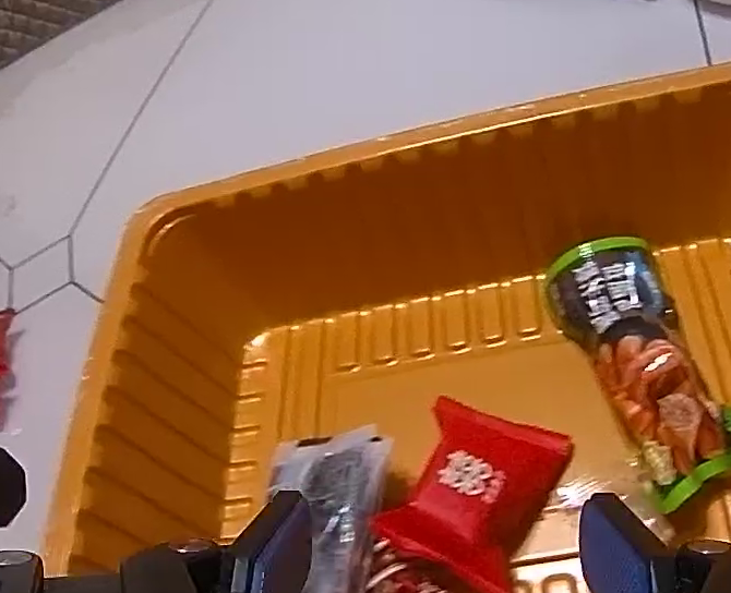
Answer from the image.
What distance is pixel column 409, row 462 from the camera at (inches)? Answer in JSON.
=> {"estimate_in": 11.4}
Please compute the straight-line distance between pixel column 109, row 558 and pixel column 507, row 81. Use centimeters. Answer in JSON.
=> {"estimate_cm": 31.2}
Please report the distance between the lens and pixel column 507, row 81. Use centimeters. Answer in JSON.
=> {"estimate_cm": 42.6}
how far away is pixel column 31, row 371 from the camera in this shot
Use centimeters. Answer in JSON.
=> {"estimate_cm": 40.2}
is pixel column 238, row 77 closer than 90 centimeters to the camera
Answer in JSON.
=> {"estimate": true}
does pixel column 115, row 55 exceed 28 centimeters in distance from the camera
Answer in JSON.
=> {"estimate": true}
